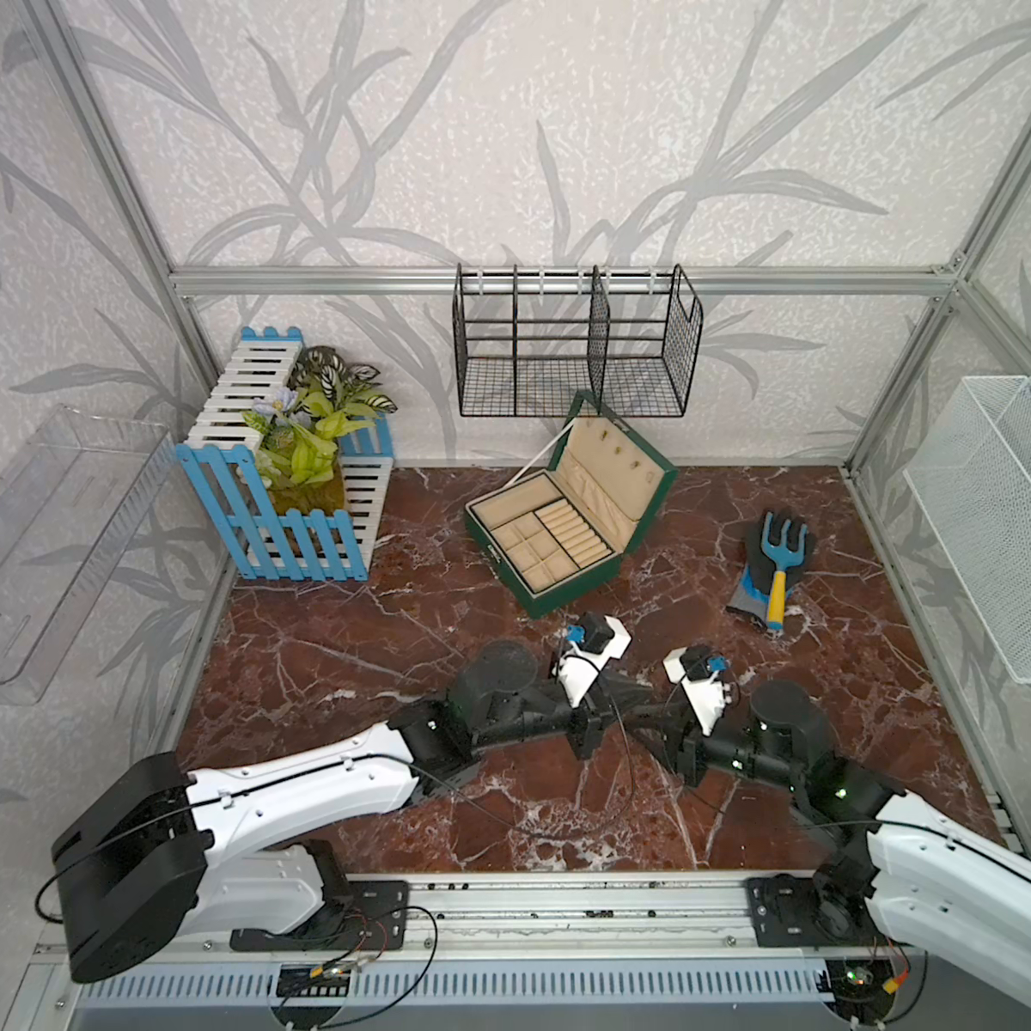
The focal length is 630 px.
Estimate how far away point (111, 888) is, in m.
0.432
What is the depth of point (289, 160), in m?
0.850
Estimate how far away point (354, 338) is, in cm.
106.5
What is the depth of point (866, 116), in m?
0.819
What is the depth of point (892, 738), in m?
0.899
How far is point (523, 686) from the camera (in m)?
0.559
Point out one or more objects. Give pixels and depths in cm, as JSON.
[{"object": "green jewelry box beige lining", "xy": [551, 534], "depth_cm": 105.2}, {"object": "artificial green plant", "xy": [297, 430], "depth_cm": 89.9}, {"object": "grey black garden glove", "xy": [749, 602], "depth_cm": 103.0}, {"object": "blue white picket fence planter", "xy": [220, 456], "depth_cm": 86.4}, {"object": "blue yellow garden fork", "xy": [783, 554], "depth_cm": 106.9}]
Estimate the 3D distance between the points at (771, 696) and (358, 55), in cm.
87.3
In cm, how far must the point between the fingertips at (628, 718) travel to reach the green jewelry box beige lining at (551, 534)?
36.2
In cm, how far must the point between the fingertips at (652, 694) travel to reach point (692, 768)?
9.1
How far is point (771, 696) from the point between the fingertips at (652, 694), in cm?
12.2
